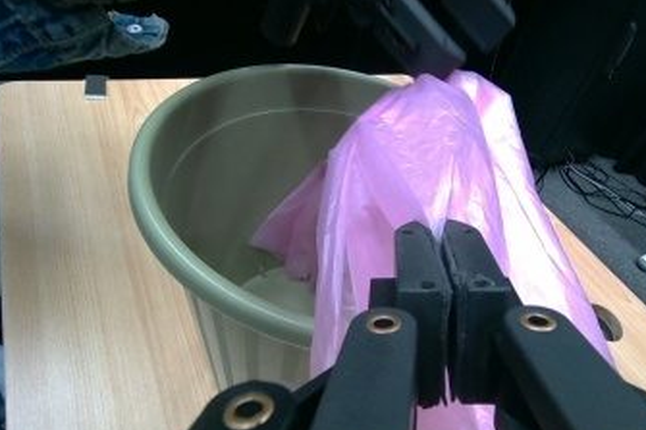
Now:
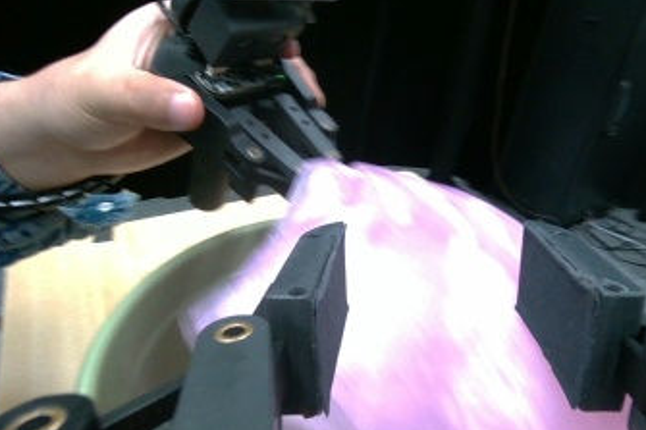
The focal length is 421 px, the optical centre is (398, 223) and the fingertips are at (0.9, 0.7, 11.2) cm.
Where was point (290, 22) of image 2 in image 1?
out of view
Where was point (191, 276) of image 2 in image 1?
[217, 104]
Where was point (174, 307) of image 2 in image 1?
[197, 133]
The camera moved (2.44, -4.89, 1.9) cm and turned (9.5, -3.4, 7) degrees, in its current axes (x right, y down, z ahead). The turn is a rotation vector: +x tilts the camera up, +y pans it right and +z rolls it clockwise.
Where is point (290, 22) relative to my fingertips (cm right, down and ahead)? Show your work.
Same point in image 1: out of view, so can't triangulate
Estimated depth: about 20.6 cm
Right of the camera = (x - centre x) * depth / focal length = (290 - 398) * 20.6 / 421 = -5.3 cm
Down from the camera = (y - centre y) * depth / focal length = (22 - 223) * 20.6 / 421 = -9.8 cm
From the fingertips = (right, down, depth) - fingertips = (-5.3, -9.8, 20.6) - (0.9, 0.7, 11.2) = (-6.2, -10.5, 9.4) cm
Between the fingers? no
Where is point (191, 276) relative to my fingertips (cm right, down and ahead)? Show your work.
Same point in image 1: (217, 104)
Lens distortion: small
Corrected for the turn = (217, 104) rotated by (-9.5, 3.4, -7) degrees = (242, 198)
Parallax in y = 198 - 276 = -78 px
Pixels from centre = 198 - 223 = -25 px
Depth = (focal length * move down - pixels from centre * move ahead) / parallax = (421 * (-4.89) - (-25) * 1.9) / (-78) = (-2058.69 - (-47.5)) / (-78) = -2011.19 / (-78) = 25.8 cm
Right of the camera = (x - centre x) * depth / focal length = (191 - 398) * 25.8 / 421 = -12.7 cm
Down from the camera = (y - centre y) * depth / focal length = (276 - 223) * 25.8 / 421 = 3.2 cm
From the fingertips = (right, down, depth) - fingertips = (-12.7, 3.2, 25.8) - (0.9, 0.7, 11.2) = (-13.6, 2.5, 14.6) cm
Between the fingers? no
